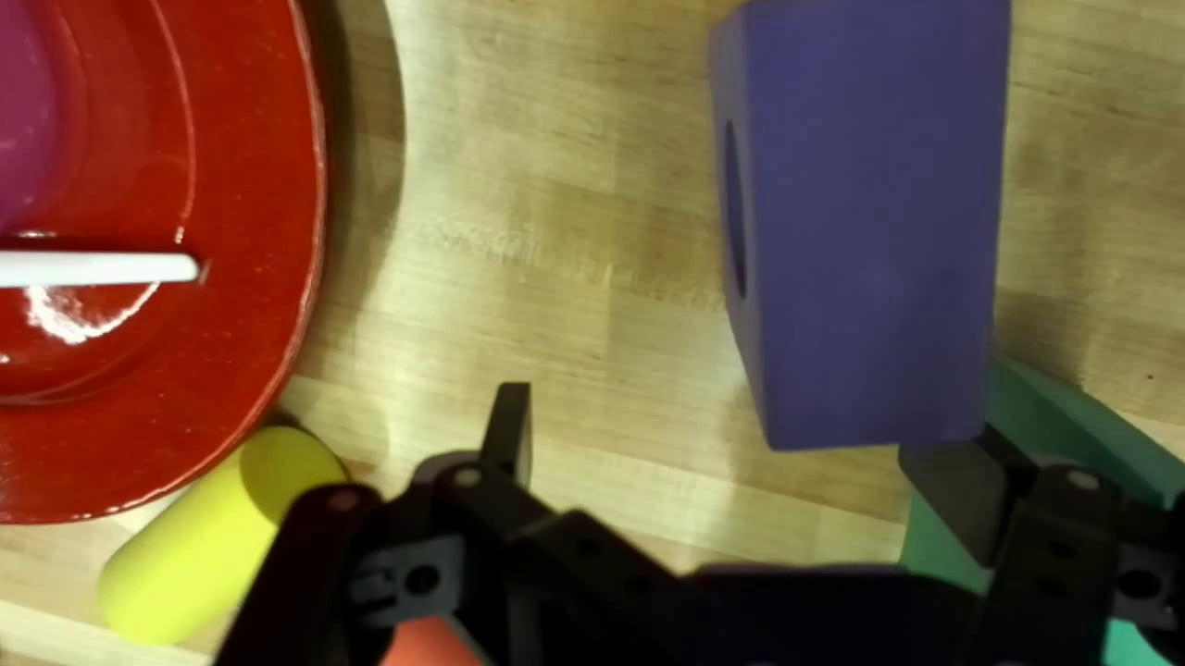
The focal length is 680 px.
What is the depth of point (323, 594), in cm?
8.6
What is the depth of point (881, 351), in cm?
11.3
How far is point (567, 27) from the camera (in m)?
0.171
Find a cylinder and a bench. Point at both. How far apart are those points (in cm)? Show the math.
Cylinder: pixel (171, 578), depth: about 20.1 cm
Bench: pixel (519, 240), depth: about 19.2 cm
Gap across the image: about 14.4 cm
Depth gap = 20.1 - 19.2 = 0.9 cm
Distance = sqrt(gap across the image^2 + depth gap^2) = sqrt(14.4^2 + 0.9^2) = 14.4 cm
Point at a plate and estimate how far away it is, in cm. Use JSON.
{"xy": [255, 184], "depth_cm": 17.8}
